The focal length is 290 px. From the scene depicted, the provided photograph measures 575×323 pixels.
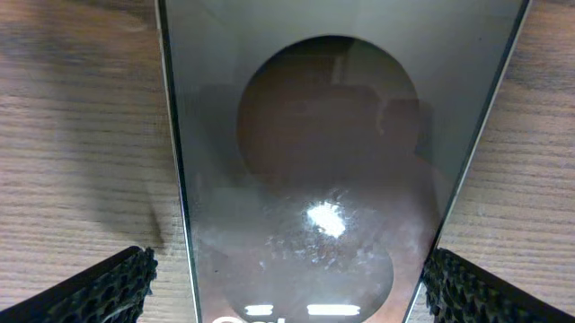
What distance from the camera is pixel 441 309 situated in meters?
0.091

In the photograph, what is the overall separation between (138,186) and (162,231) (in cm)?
1.8

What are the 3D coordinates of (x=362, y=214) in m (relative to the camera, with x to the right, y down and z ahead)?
(0.024, 0.017, 0.095)

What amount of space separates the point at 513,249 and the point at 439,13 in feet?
0.285

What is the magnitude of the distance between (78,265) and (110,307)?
0.120ft

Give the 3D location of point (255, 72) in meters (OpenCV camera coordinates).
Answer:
(-0.009, -0.023, 0.076)

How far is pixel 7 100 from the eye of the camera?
0.079m

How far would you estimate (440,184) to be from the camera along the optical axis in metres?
0.091

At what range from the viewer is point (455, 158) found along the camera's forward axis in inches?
3.43

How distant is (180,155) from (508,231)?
11.2cm

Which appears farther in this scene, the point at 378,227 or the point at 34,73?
the point at 378,227

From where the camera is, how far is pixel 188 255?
0.338ft

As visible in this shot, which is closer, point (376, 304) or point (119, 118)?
point (119, 118)

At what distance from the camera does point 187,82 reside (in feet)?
0.253

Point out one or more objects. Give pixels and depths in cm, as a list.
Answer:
- phone (332, 161): 8.7 cm

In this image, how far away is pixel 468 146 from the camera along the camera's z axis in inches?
3.38

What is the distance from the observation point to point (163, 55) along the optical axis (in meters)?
0.074
